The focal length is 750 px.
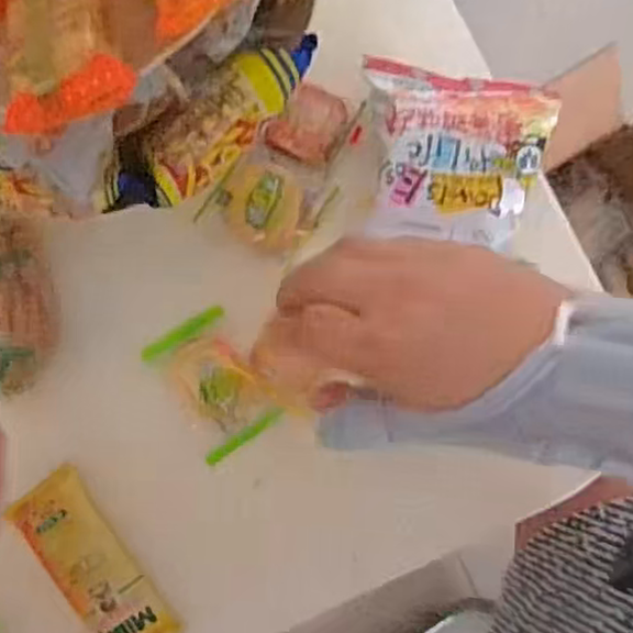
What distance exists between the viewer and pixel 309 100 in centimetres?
44.0

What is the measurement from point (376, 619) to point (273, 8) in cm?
76.8

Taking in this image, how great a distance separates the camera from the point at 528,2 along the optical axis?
1219 mm

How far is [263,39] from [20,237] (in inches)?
6.50

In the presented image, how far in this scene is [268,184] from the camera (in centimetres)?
42.6

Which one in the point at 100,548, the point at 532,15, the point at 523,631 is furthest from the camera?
the point at 532,15

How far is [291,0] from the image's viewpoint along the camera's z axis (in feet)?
1.311

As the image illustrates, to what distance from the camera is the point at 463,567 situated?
0.935m

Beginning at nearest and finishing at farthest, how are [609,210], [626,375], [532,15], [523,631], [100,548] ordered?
[626,375] → [100,548] → [523,631] → [609,210] → [532,15]

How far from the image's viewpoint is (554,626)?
47.6 centimetres

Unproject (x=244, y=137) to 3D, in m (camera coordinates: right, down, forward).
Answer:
(-0.037, -0.084, 0.364)

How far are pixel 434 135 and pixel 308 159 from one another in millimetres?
71

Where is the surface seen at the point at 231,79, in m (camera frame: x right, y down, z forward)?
(-0.042, -0.109, 0.357)

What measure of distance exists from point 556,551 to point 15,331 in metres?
0.356

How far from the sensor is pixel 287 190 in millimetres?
427

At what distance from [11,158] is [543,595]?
0.406 m

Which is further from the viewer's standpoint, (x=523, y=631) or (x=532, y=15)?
(x=532, y=15)

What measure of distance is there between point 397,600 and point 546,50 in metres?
0.850

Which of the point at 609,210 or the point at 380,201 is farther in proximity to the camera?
the point at 609,210

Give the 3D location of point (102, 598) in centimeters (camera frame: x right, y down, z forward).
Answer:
(-12.1, 16.0, 39.8)

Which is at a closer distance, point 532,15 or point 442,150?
point 442,150

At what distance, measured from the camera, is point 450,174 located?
16.08 inches

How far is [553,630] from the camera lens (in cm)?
47.6
